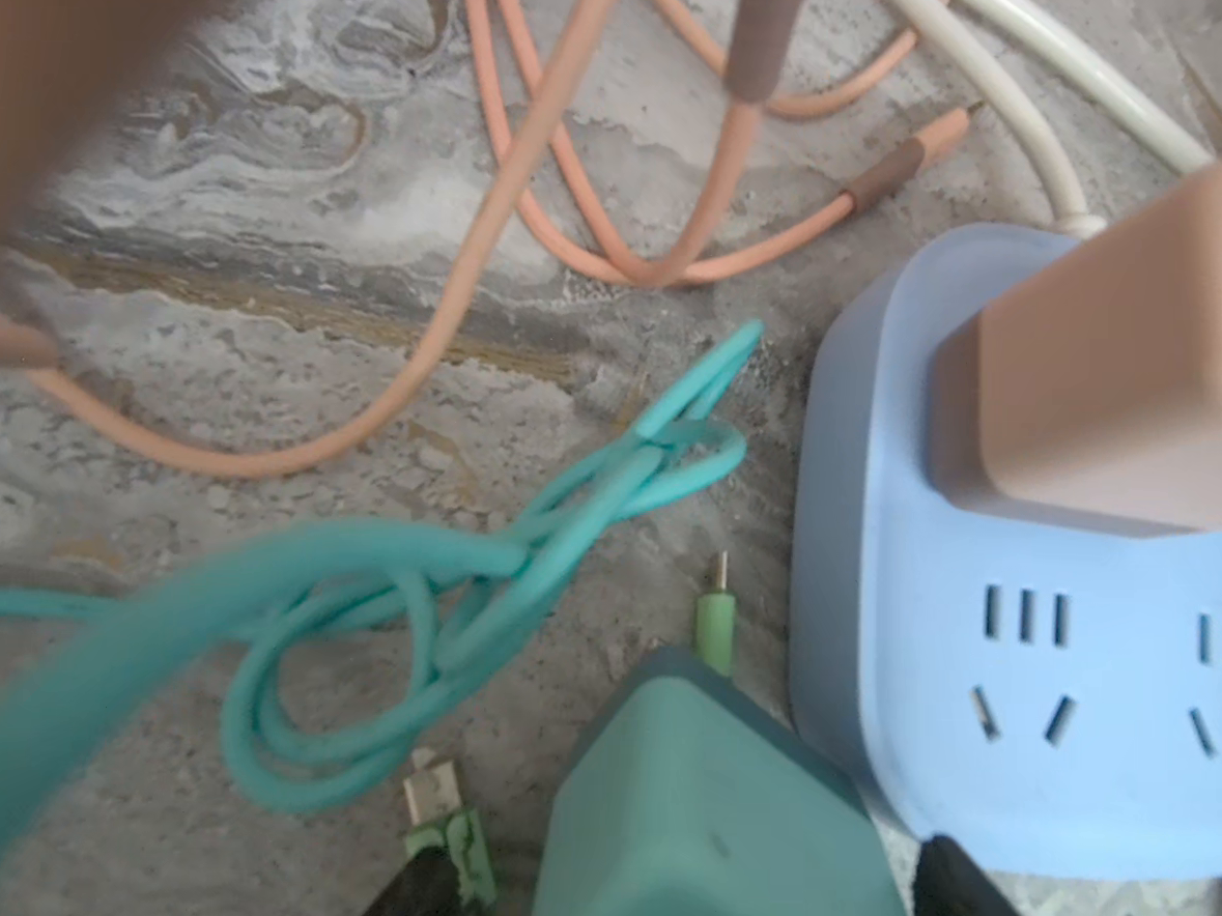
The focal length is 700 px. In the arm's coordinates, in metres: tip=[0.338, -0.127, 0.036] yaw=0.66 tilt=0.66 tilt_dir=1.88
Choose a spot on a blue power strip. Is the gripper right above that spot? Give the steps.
Blue power strip: at (1080, 698)
Spot straight below the gripper: (681, 880)
Offset right in the picture ≈ 0.062 m
Offset up in the picture ≈ 0.020 m
Picture right, in the arm's axes = (cos(yaw), sin(yaw)) = (cos(0.66), sin(0.66)) = (0.790, 0.613)
Picture up, in the arm's axes = (-sin(yaw), cos(yaw)) = (-0.613, 0.790)
Move = offset right * picture right + offset up * picture up = 0.062 * (0.790, 0.613) + 0.020 * (-0.613, 0.790) = (0.037, 0.054) m
Target = tip + move = (0.338, -0.127) + (0.037, 0.054) = (0.375, -0.073) m
Distance to move = sqrt(0.037^2 + 0.054^2) = 0.065 m
Lined up (within 0.02 m)? 0.065 >= 0.02, so no
